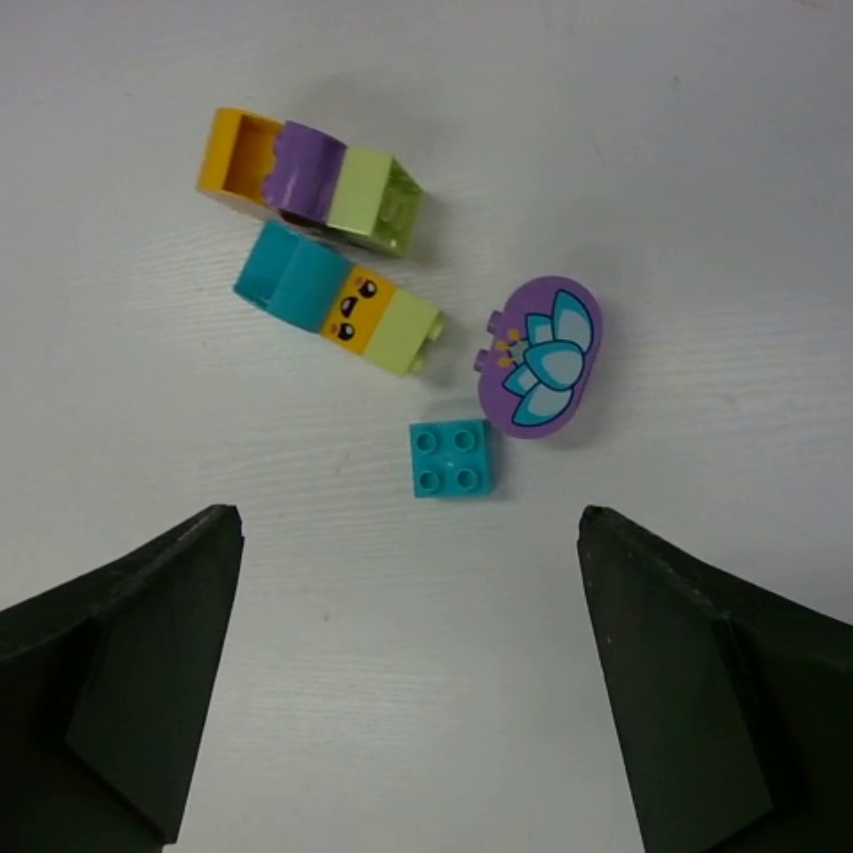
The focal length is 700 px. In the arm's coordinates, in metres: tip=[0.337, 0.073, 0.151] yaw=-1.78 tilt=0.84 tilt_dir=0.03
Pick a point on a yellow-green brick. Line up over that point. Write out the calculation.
Yellow-green brick: pixel (409, 324)
Where the gripper would land: (505, 455)
Error right in the image: about -0.034 m
Error up in the image: about 0.054 m
Image right, in the arm's axes = (cos(yaw), sin(yaw)) = (cos(-1.78), sin(-1.78)) = (-0.208, -0.978)
Image up, in the arm's axes = (-sin(yaw), cos(yaw)) = (0.978, -0.208)
Move = error right * image right + error up * image up = -0.034 * (-0.208, -0.978) + 0.054 * (0.978, -0.208) = (0.060, 0.022) m
Goal = tip + move = (0.337, 0.073) + (0.060, 0.022) = (0.397, 0.095) m
Length of the move = sqrt(0.060^2 + 0.022^2) = 0.064 m
Lined up before the move (within 0.02 m)? 0.064 >= 0.02, so no
